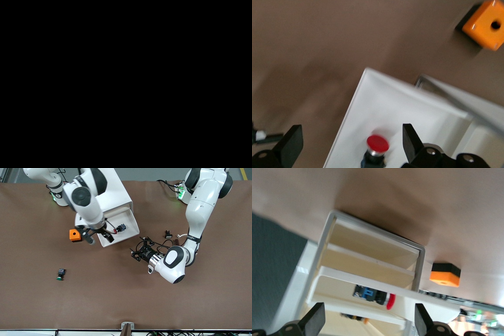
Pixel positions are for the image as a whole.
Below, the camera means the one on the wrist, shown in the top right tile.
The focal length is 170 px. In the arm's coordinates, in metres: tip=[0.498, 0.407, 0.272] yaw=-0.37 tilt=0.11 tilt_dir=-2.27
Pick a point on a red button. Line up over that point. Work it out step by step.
Red button: at (377, 146)
Spot straight below the gripper: (359, 84)
Error right in the picture ≈ 0.030 m
Error up in the picture ≈ -0.114 m
Picture right, in the arm's axes = (cos(yaw), sin(yaw)) = (cos(-0.37), sin(-0.37)) = (0.932, -0.362)
Picture up, in the arm's axes = (-sin(yaw), cos(yaw)) = (0.362, 0.932)
Move = error right × picture right + error up × picture up = 0.030 × (0.932, -0.362) + (-0.114) × (0.362, 0.932) = (-0.013, -0.117) m
Goal = tip + move = (0.498, 0.407) + (-0.013, -0.117) = (0.485, 0.290) m
Length of the move = √((-0.013)² + (-0.117)²) = 0.118 m
Lined up to begin with (within 0.02 m)? 0.118 ≥ 0.02, so no
